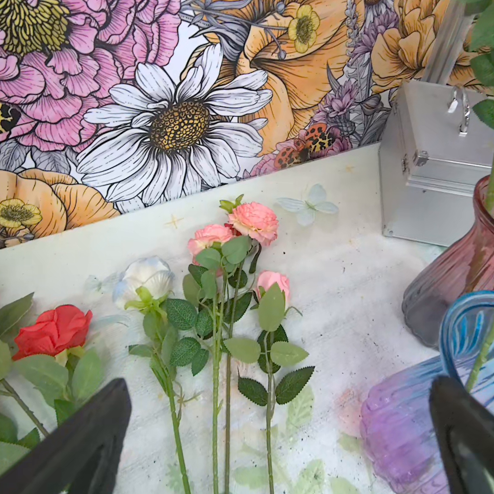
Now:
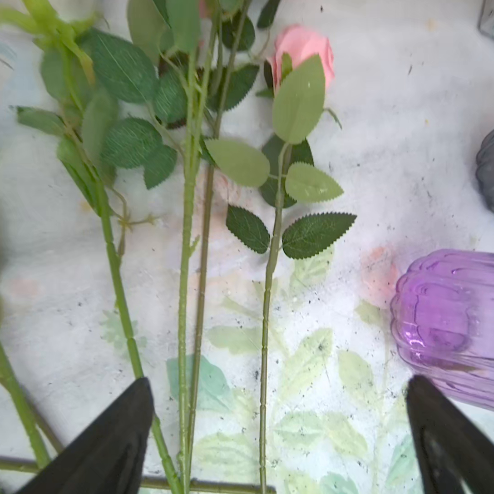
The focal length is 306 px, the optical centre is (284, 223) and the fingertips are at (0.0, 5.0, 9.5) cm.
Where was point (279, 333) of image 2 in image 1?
[283, 468]
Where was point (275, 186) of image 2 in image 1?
[264, 359]
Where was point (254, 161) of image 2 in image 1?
[251, 346]
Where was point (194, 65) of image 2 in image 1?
[215, 302]
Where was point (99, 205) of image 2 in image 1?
[168, 390]
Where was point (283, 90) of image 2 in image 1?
[262, 304]
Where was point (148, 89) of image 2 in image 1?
[193, 320]
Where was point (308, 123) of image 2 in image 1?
[278, 318]
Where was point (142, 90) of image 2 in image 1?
[190, 321]
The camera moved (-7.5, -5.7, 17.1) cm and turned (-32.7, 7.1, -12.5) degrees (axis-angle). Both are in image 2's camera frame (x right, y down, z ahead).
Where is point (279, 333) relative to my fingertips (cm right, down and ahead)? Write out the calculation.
Match in image 1: (283, 468)
Lens distortion: small, but non-square pixels can throw off triangulation
Depth ≈ 23.3 cm
Right of the camera ≈ -0.4 cm
Down from the camera ≈ 7.8 cm
From the fingertips = (right, down, depth) − fingertips = (-0.4, 7.8, 23.3) − (0.0, 5.0, 9.5) = (-0.4, 2.8, 13.8) cm
Between the fingers? no
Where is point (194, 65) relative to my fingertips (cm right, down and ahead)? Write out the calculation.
Match in image 1: (215, 302)
Lens distortion: small, but non-square pixels can throw off triangulation
Depth ≈ 21.8 cm
Right of the camera ≈ -6.4 cm
Down from the camera ≈ -10.6 cm
From the fingertips = (right, down, depth) − fingertips = (-6.4, -10.6, 21.8) − (0.0, 5.0, 9.5) = (-6.4, -15.6, 12.3) cm
Between the fingers? no
